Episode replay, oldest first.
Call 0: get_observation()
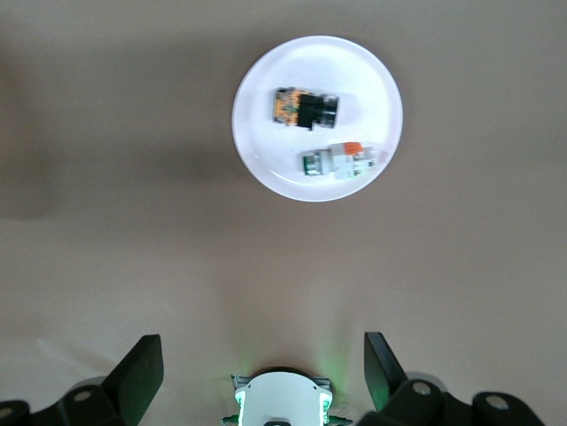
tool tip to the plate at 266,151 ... 282 millimetres
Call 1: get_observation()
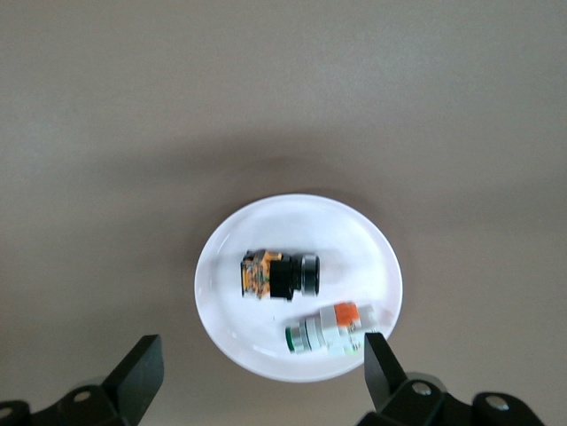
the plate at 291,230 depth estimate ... 305 millimetres
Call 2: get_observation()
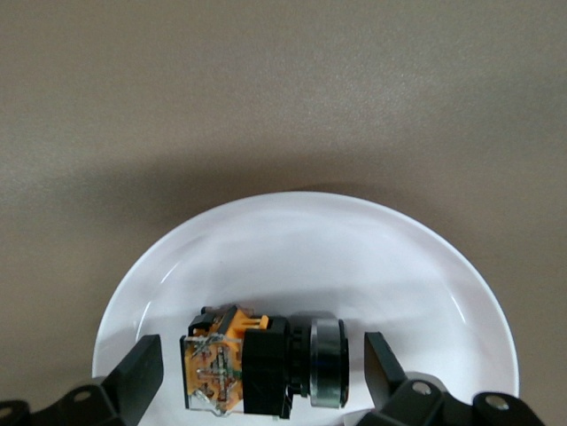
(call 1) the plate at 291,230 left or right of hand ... Right
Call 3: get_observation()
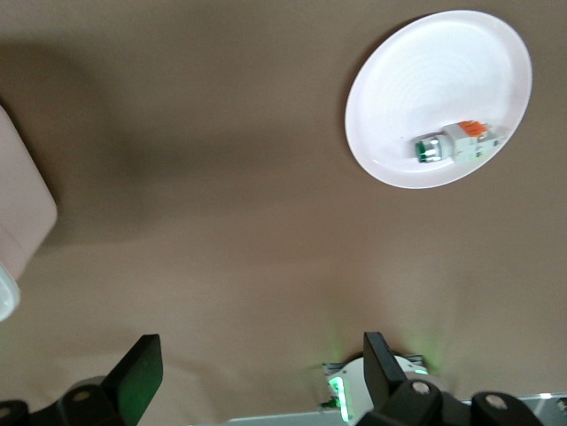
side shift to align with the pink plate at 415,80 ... 146 millimetres to the right
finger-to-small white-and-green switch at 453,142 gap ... 305 millimetres
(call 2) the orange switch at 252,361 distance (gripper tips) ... 29 millimetres
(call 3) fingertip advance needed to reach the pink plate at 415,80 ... 204 millimetres
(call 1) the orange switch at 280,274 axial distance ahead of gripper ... 124 millimetres
